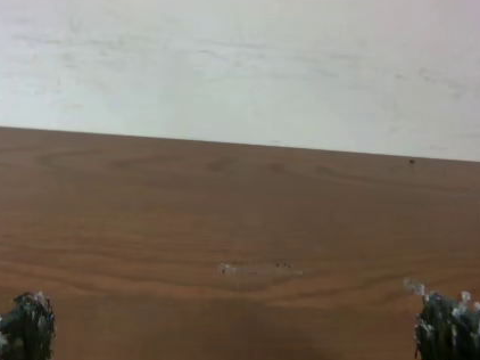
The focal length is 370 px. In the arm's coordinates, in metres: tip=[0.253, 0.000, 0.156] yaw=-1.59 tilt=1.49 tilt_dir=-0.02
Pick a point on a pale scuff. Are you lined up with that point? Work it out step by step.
Pale scuff: at (253, 268)
Spot straight below the gripper: below the picture
Error right in the picture: about 0.035 m
Error up in the picture: about 0.217 m
Picture right, in the arm's axes = (cos(yaw), sin(yaw)) = (cos(-1.59), sin(-1.59)) = (-0.019, -1.000)
Picture up, in the arm's axes = (-sin(yaw), cos(yaw)) = (1.000, -0.019)
Move = error right * picture right + error up * picture up = 0.035 * (-0.019, -1.000) + 0.217 * (1.000, -0.019) = (0.216, -0.039) m
New position = tip + move = (0.253, 0.000) + (0.216, -0.039) = (0.469, -0.039) m
Distance to move = sqrt(0.216^2 + (-0.039)^2) = 0.219 m
Lined up (within 0.02 m)? 0.219 >= 0.02, so no
